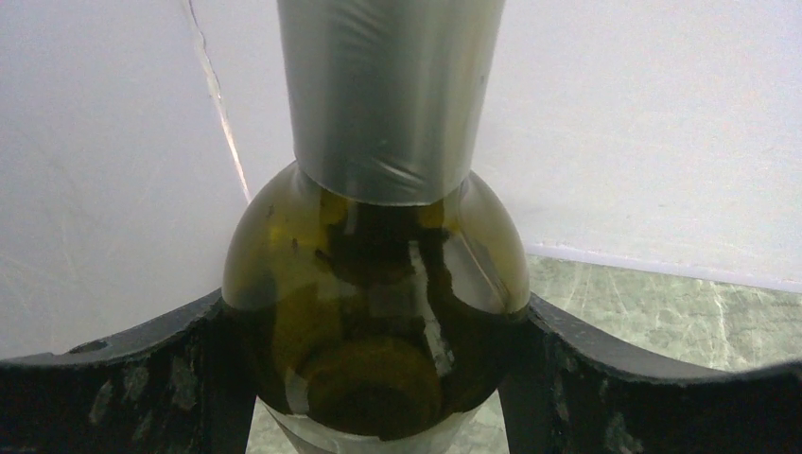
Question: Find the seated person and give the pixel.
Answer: This image doesn't seem to have a seated person in it.

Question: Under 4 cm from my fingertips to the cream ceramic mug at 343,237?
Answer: I'd need a view that shows the cream ceramic mug, and this one doesn't.

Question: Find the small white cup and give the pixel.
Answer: There isn't a small white cup in this view.

